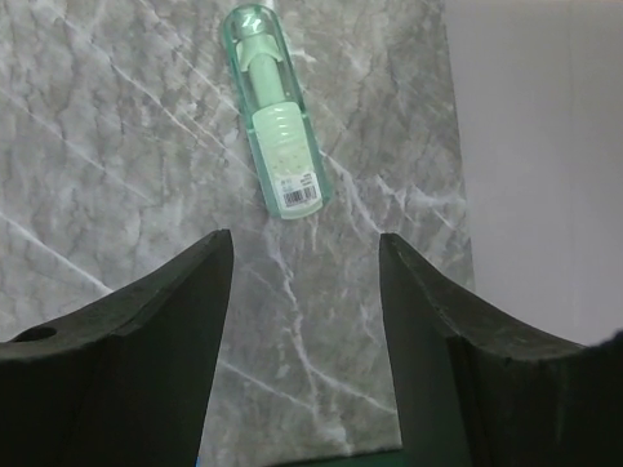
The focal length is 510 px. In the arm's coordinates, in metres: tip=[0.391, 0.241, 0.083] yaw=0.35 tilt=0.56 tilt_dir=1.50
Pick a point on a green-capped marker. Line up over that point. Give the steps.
Green-capped marker: at (276, 143)
Where the gripper would land: (272, 176)
Gap right in the image ≈ 0.003 m
Gap up in the image ≈ 0.013 m
Image right, in the arm's axes = (cos(yaw), sin(yaw)) = (cos(0.35), sin(0.35)) = (0.939, 0.343)
Image up, in the arm's axes = (-sin(yaw), cos(yaw)) = (-0.343, 0.939)
Move = gap right × image right + gap up × image up = 0.003 × (0.939, 0.343) + 0.013 × (-0.343, 0.939) = (-0.002, 0.013) m
Target = tip + move = (0.391, 0.241) + (-0.002, 0.013) = (0.389, 0.254) m
Length of the move = √((-0.002)² + 0.013²) = 0.013 m
Already lined up (within 0.02 m)? 0.013 < 0.02, so yes
